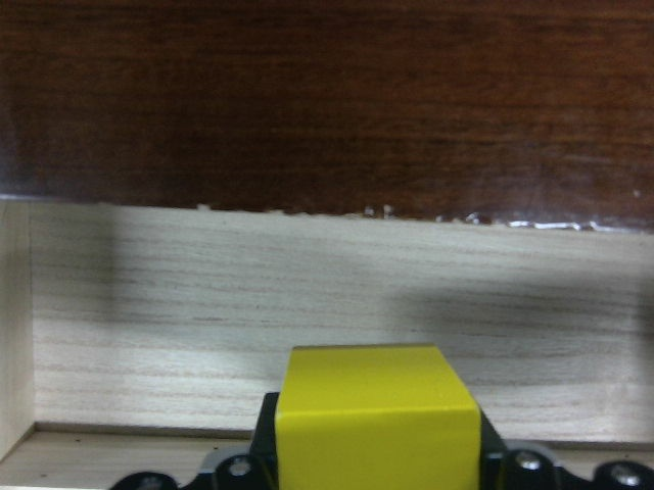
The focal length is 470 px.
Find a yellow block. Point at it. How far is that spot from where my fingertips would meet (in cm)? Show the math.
Where the fingertips would meet: pixel (366, 416), depth ≈ 16.0 cm
Yellow block: pixel (378, 418), depth ≈ 11.2 cm
Forward = object depth - fingertip depth = 11.2 - 16.0 = -4.8 cm
Right of the fingertips ≈ -0.1 cm
Down from the fingertips ≈ -1.7 cm
Distance = √(forward² + right² + down²) = √((-4.8)² + (-0.1)² + (-1.7)²) = 5.1 cm
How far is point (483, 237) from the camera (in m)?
0.211
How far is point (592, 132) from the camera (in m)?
0.121
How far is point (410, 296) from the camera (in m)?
0.214
